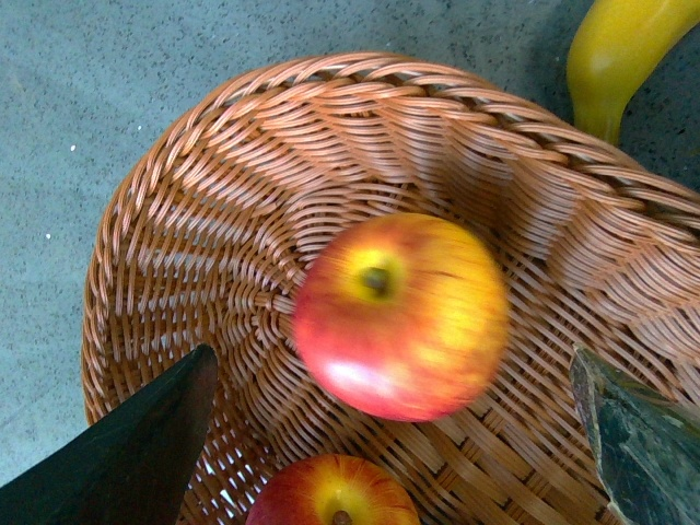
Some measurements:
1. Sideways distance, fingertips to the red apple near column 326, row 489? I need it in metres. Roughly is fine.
For the red apple near column 326, row 489: 0.02 meters left.
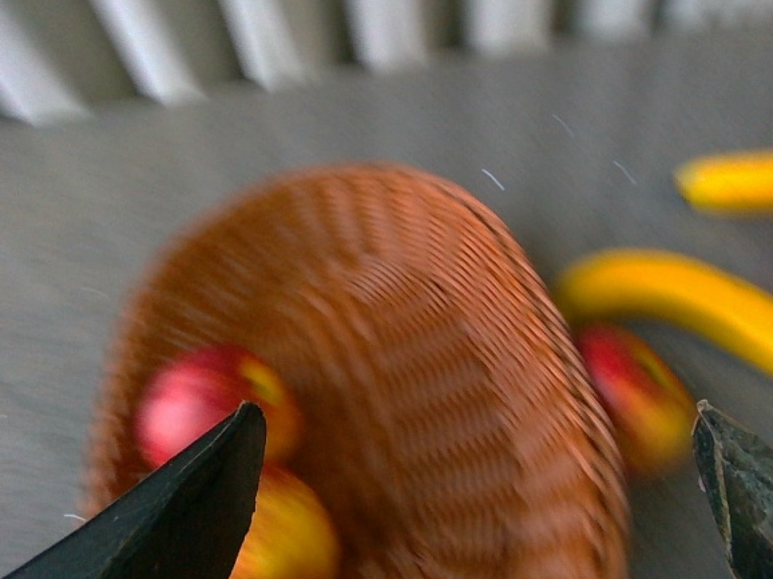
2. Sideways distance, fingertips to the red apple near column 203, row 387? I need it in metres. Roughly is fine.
For the red apple near column 203, row 387: 0.11 meters left.
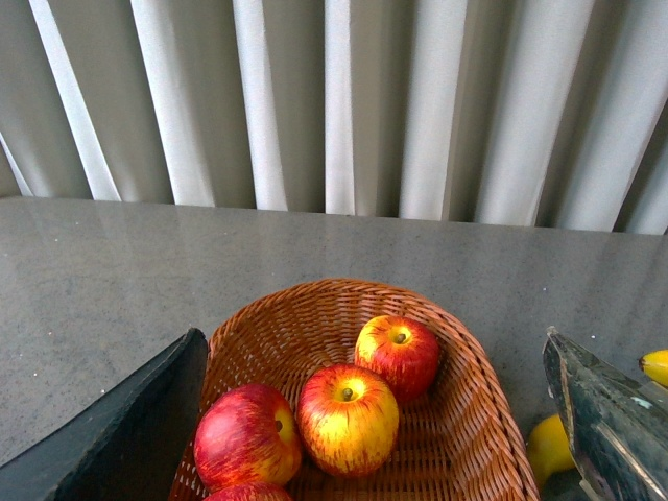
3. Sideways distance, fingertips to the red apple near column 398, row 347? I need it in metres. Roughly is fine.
For the red apple near column 398, row 347: 0.04 meters right.
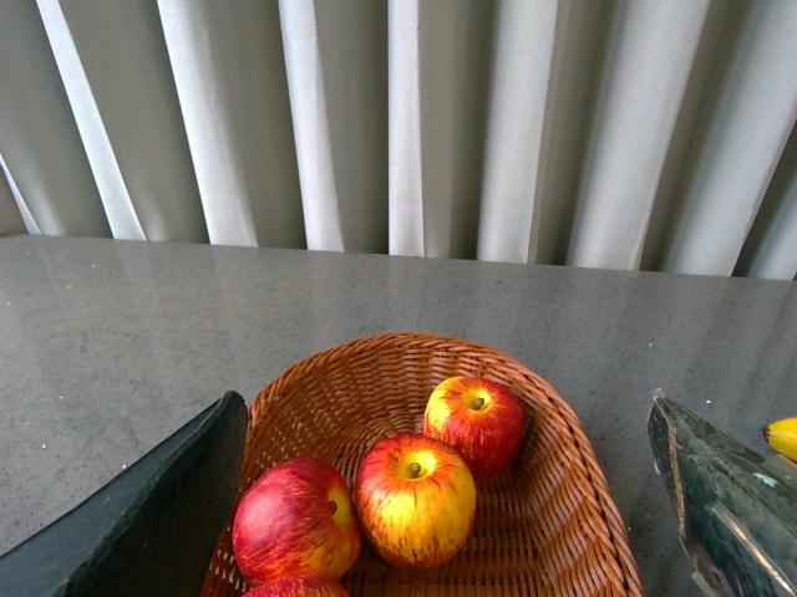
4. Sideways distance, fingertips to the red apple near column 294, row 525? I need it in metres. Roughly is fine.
For the red apple near column 294, row 525: 0.06 meters left.
